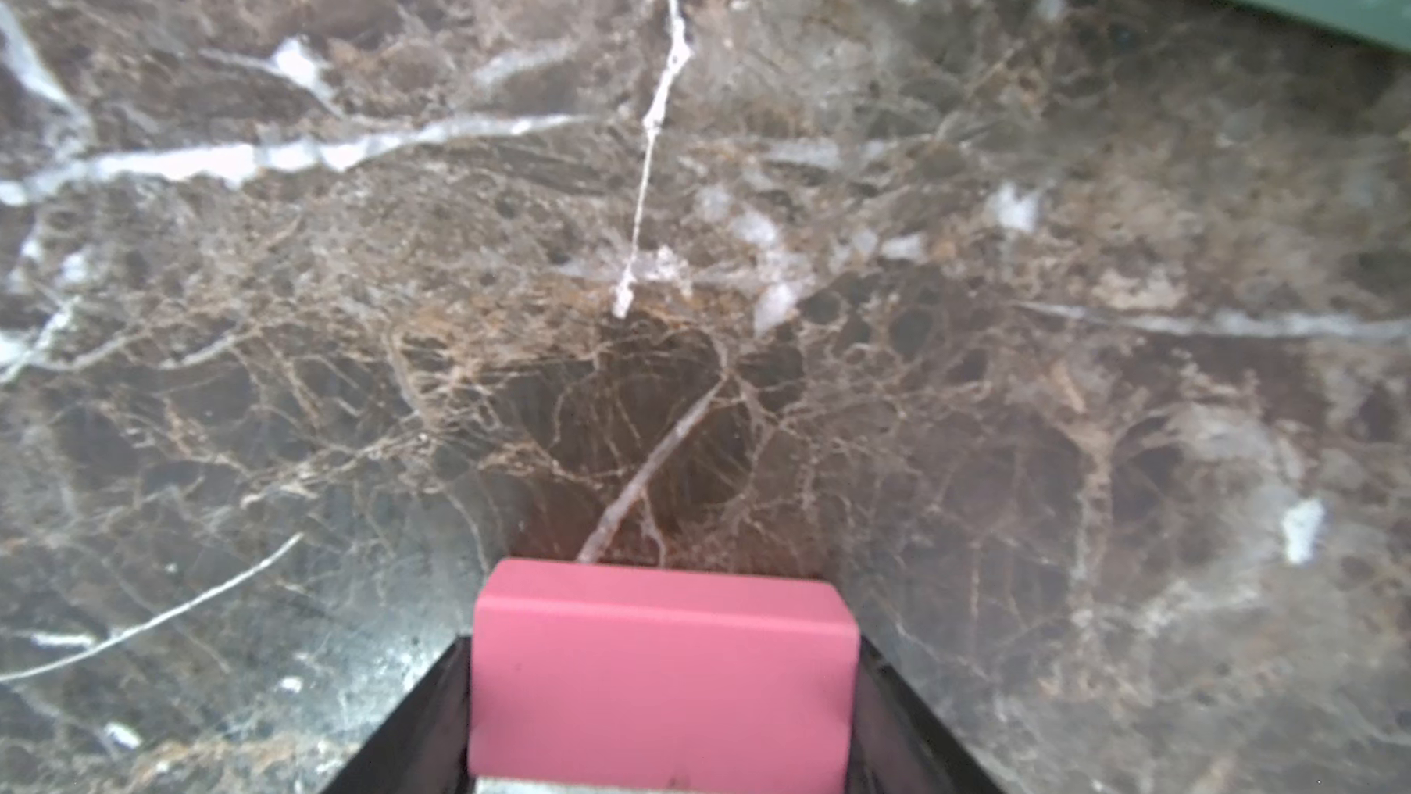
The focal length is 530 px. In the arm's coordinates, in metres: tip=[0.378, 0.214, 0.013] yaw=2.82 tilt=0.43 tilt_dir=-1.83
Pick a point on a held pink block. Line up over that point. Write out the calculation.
Held pink block: pixel (662, 710)
Where the gripper would land: (658, 668)
Gap right in the picture ≈ 0.001 m
Gap up in the picture ≈ 0.003 m
Picture right, in the arm's axes = (cos(yaw), sin(yaw)) = (cos(2.82), sin(2.82)) = (-0.949, 0.316)
Picture up, in the arm's axes = (-sin(yaw), cos(yaw)) = (-0.316, -0.949)
Move = gap right × picture right + gap up × picture up = 0.001 × (-0.949, 0.316) + 0.003 × (-0.316, -0.949) = (-0.002, -0.003) m
New position = tip + move = (0.378, 0.214) + (-0.002, -0.003) = (0.376, 0.211) m
Length of the move = √((-0.002)² + (-0.003)²) = 0.004 m
Lined up to begin with (within 0.02 m)? 0.004 < 0.02, so yes
